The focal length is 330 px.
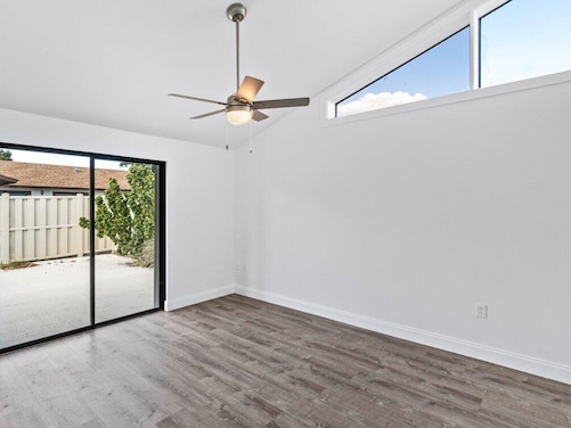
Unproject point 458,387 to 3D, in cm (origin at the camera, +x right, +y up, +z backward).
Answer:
(137, -138, -270)

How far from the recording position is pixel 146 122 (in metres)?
3.77

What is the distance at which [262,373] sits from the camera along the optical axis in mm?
2824

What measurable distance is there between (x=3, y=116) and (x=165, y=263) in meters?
2.39

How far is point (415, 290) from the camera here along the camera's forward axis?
3.56 m

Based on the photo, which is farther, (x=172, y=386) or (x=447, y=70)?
(x=447, y=70)

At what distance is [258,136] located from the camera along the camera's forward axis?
4.92 meters

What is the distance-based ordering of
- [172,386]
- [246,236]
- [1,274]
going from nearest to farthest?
[172,386] → [1,274] → [246,236]

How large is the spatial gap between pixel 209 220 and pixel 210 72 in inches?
91.4

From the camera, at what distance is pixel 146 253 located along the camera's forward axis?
4.27 metres

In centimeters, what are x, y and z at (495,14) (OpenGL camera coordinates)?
(200, 192, -322)

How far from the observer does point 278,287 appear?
4.73 metres

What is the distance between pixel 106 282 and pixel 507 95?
4670 millimetres

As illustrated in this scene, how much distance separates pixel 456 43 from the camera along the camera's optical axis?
135 inches

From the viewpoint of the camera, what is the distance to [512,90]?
299 cm

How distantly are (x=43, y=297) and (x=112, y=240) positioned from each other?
90cm

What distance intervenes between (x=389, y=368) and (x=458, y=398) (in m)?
0.57

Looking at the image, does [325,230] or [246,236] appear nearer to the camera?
[325,230]

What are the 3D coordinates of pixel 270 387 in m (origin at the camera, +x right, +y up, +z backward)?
(-0.13, -1.39, -2.62)

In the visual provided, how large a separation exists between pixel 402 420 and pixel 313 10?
3.25 metres

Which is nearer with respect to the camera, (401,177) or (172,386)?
(172,386)

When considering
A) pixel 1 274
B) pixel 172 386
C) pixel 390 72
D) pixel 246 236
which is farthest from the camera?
pixel 246 236

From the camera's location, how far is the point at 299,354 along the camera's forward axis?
3.21 meters
